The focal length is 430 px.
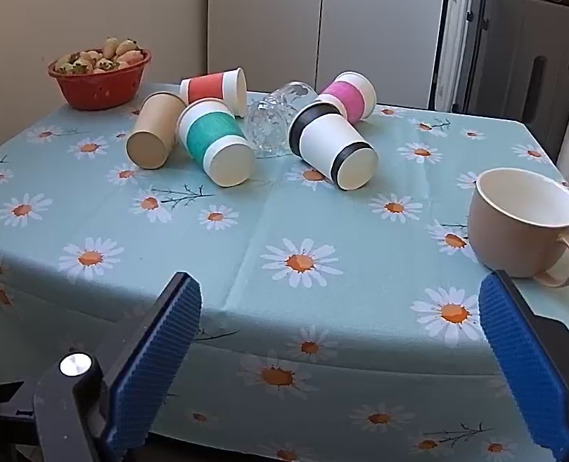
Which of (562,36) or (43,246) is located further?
(562,36)

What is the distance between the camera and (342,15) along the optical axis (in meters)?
1.61

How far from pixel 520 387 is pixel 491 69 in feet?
4.42

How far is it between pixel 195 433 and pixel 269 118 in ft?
1.26

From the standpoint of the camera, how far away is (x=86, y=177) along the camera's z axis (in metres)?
0.47

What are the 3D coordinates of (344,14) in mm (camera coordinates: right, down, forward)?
(237, -891, 1610)

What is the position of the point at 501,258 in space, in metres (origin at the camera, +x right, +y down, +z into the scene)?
(0.180, 0.028, 0.329)

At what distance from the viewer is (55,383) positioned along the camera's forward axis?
0.07m

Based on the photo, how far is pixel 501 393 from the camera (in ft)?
1.02

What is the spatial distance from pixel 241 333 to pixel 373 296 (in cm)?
10.6

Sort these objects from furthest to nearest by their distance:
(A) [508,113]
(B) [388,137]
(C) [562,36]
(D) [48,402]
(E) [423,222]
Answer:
(A) [508,113]
(C) [562,36]
(B) [388,137]
(E) [423,222]
(D) [48,402]

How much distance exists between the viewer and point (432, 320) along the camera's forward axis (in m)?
0.31

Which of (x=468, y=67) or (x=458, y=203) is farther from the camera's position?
(x=468, y=67)

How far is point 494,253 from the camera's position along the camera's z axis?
0.33 m

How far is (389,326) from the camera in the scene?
30.5 cm

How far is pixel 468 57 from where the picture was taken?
51.36 inches

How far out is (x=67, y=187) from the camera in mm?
452

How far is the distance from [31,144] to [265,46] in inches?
56.24

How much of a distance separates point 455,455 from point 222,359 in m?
0.26

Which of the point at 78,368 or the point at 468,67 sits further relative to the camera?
the point at 468,67

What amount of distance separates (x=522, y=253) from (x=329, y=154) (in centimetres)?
22.3

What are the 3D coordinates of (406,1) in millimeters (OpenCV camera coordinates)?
(485, -929, 1522)

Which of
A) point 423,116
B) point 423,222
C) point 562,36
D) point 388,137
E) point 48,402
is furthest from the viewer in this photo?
point 562,36
